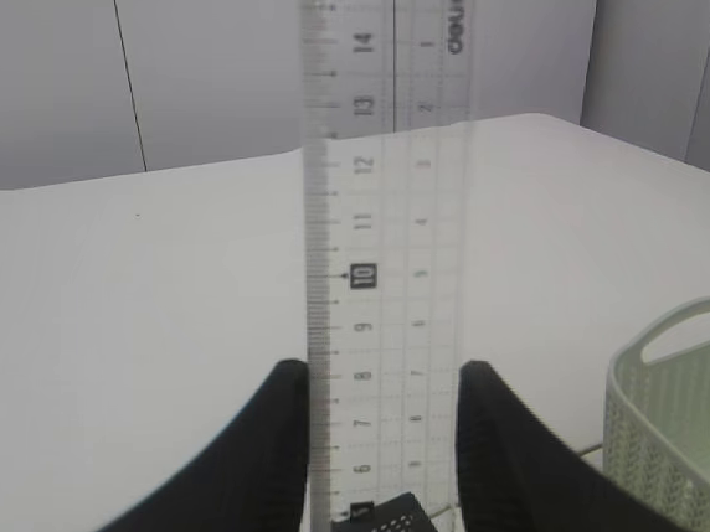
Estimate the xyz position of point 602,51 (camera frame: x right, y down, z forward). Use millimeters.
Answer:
(440, -382, 1071)

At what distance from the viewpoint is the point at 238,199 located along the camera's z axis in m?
0.694

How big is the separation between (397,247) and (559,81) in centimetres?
107.6

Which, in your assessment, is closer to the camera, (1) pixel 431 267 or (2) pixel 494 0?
(1) pixel 431 267

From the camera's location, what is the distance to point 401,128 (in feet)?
0.334

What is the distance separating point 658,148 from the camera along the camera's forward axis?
1.050m

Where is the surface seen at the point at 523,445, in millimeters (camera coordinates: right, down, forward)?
(24, 25, 87)

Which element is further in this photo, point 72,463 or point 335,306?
point 72,463

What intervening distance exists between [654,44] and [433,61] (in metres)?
1.065

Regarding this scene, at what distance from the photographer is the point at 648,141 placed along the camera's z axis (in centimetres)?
106.1

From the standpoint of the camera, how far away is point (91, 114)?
31.60 inches

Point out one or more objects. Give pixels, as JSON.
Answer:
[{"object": "clear ruler", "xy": [384, 216]}]

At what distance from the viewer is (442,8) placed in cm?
9.9

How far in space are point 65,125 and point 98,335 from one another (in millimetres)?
448

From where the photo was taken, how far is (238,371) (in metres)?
0.418

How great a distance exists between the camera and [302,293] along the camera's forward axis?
50.6cm

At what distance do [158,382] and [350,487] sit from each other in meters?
0.323

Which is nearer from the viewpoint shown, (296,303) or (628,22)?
(296,303)
